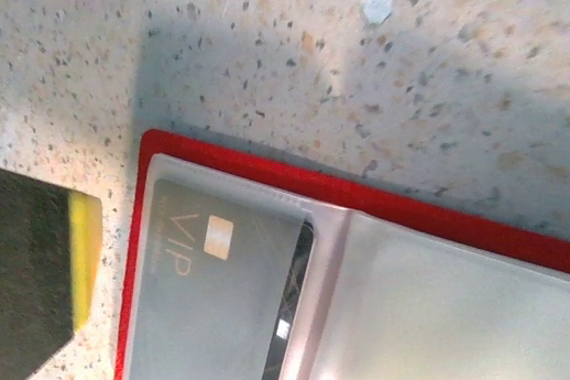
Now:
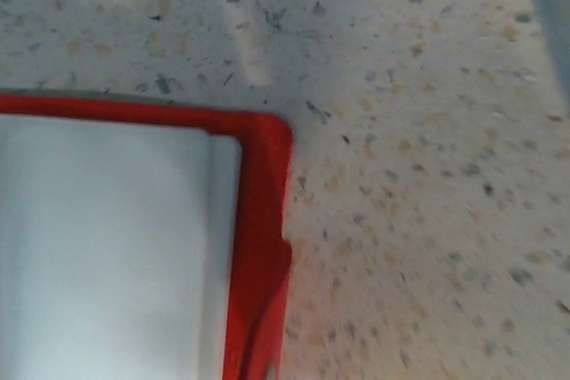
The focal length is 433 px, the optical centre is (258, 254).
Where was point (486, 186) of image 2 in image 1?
out of view
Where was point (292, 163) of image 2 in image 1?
out of view
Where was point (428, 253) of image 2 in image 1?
out of view
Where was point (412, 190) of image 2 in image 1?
out of view
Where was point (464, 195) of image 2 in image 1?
out of view
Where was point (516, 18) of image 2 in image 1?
out of view
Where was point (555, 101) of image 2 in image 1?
out of view
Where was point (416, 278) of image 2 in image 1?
out of view
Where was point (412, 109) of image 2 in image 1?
out of view
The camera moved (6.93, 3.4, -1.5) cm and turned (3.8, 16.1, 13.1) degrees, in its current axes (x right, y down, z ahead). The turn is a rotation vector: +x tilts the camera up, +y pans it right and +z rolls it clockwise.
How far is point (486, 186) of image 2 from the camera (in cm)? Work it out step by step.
Same point in image 1: out of view, so can't triangulate
Depth by eye ≈ 9.5 cm
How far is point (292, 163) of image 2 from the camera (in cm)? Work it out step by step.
Same point in image 1: out of view, so can't triangulate
Depth by eye ≈ 10.5 cm
